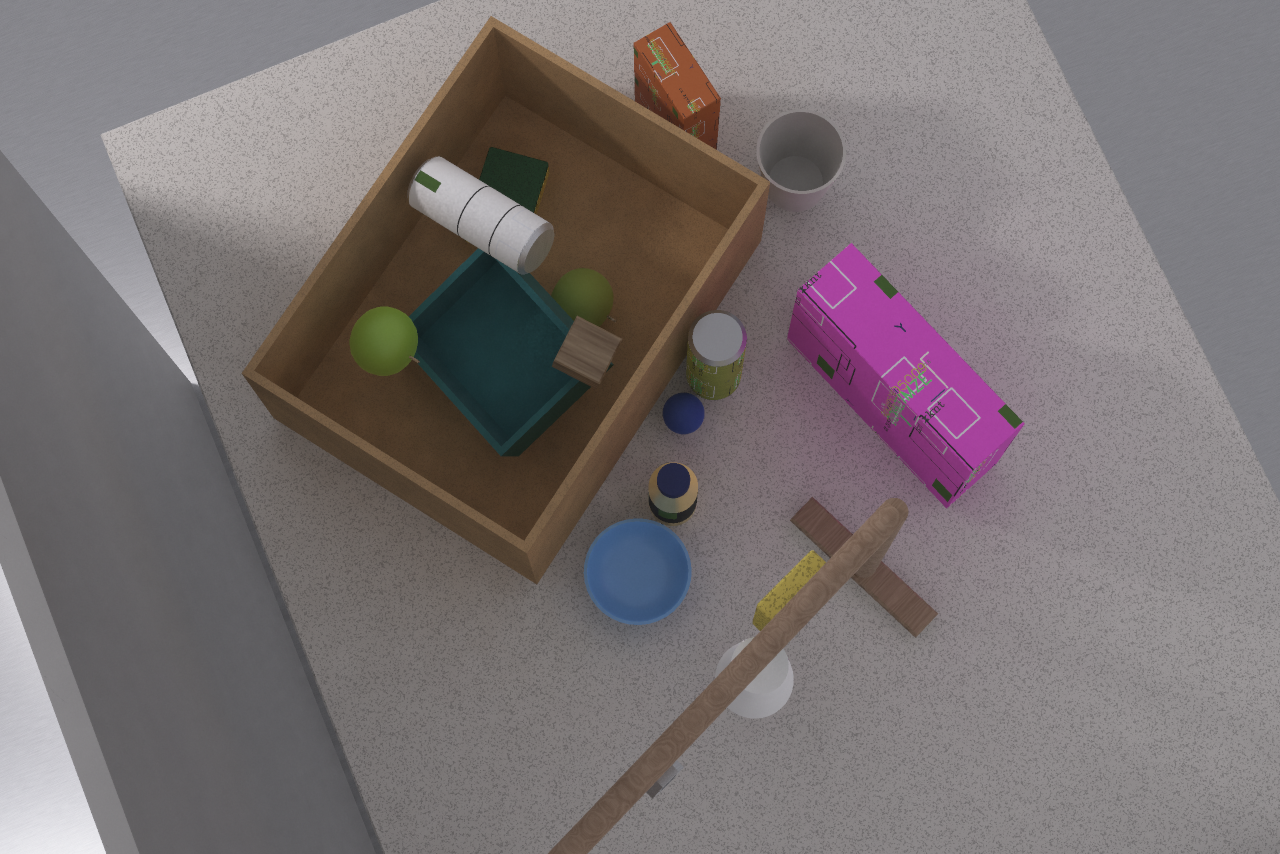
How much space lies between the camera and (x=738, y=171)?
1.99 meters

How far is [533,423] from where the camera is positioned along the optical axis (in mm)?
2015

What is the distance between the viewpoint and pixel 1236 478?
209.1cm

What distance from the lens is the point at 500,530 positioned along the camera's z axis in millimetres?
1911

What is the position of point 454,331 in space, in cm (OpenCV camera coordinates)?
(-17.6, -9.1, 209.4)

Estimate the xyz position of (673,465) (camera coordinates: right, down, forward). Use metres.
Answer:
(0.030, 0.035, 1.987)

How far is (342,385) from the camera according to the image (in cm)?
211.4

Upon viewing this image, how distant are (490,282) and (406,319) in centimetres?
11.8

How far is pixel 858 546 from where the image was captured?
1.79 metres

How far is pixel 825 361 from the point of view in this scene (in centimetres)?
206.4

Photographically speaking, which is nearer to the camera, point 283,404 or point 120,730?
point 120,730

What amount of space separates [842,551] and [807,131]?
504mm

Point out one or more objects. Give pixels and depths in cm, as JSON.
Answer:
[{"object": "box", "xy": [675, 85], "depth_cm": 200.3}]

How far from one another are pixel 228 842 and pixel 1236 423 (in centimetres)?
101.2

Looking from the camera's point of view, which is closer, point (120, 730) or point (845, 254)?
point (120, 730)

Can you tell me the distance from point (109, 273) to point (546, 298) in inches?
47.90

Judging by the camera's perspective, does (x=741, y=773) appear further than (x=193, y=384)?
No

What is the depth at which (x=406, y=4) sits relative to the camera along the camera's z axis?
3.16 metres
